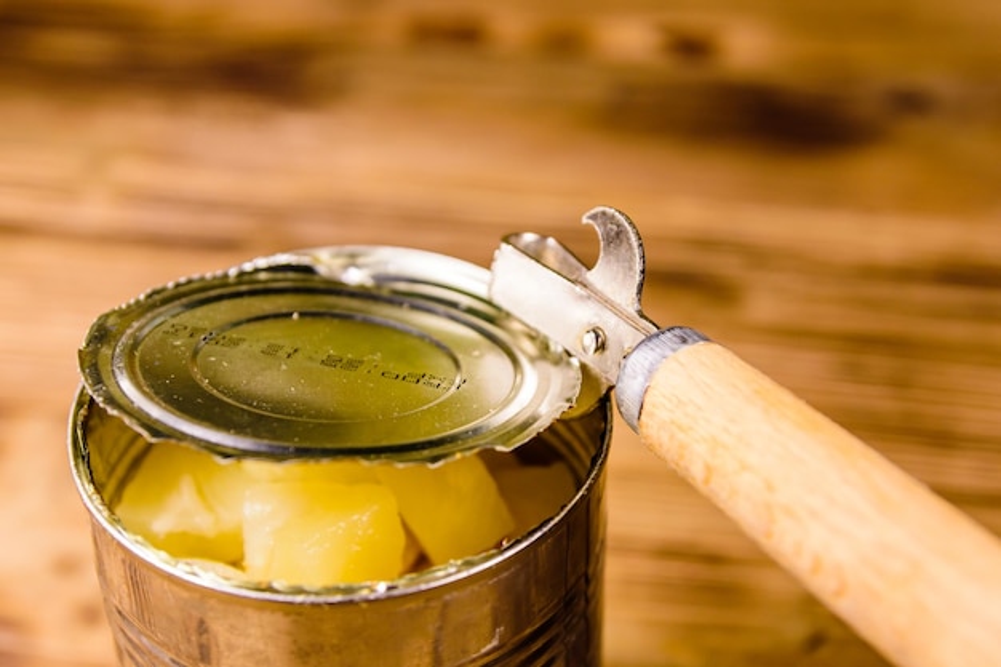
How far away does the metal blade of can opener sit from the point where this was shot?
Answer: 0.273 m.
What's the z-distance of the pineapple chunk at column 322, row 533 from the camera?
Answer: 0.266 m.
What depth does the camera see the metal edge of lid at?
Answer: 0.306 m.
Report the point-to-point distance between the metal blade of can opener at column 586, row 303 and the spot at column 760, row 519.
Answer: 0.054 m.
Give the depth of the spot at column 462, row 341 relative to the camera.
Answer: 0.290 m.
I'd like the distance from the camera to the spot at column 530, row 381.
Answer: 0.276 m.
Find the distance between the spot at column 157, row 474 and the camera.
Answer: 0.283 m.
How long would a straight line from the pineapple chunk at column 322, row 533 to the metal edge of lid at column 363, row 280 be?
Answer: 0.055 m.
